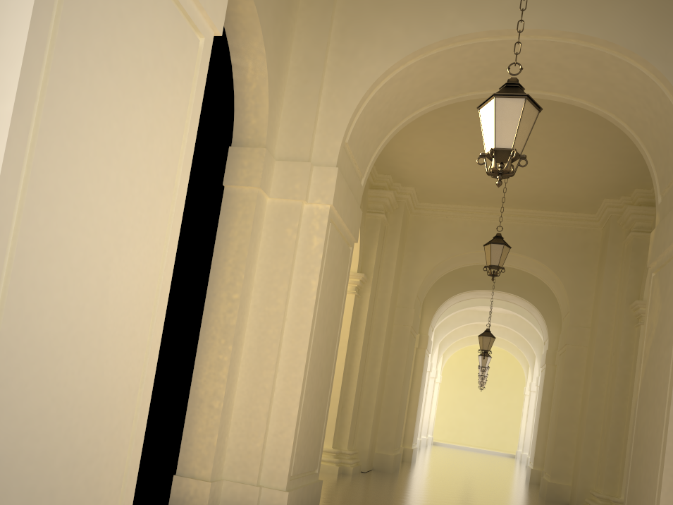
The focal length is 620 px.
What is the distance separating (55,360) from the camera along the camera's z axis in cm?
275

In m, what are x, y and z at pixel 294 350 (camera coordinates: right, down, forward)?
(-0.45, 1.07, 6.65)

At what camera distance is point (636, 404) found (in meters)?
6.97

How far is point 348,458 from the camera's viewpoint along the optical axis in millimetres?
12810

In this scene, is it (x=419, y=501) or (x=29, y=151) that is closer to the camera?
(x=29, y=151)

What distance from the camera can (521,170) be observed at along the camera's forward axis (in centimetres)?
1286

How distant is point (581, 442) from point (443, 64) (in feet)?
29.3

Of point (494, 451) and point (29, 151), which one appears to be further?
point (494, 451)

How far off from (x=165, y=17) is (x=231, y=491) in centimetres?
463

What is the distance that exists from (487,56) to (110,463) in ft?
20.5

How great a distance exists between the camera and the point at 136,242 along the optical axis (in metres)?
3.35

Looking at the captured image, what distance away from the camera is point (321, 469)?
1218 centimetres

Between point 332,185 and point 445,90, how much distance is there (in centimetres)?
222

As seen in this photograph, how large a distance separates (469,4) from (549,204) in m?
8.07

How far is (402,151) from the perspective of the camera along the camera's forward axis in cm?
1289

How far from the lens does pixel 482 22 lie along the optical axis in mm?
7173

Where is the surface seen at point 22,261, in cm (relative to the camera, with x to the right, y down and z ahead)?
(-129, 4, 255)

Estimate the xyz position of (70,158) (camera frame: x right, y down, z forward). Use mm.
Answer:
(-1178, -409, 2829)

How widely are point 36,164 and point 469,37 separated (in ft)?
18.7

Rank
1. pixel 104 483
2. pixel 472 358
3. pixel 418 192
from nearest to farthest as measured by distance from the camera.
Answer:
pixel 104 483
pixel 418 192
pixel 472 358

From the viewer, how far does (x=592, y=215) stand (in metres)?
14.6

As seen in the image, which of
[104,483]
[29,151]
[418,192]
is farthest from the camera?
[418,192]

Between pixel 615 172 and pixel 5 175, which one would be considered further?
pixel 615 172
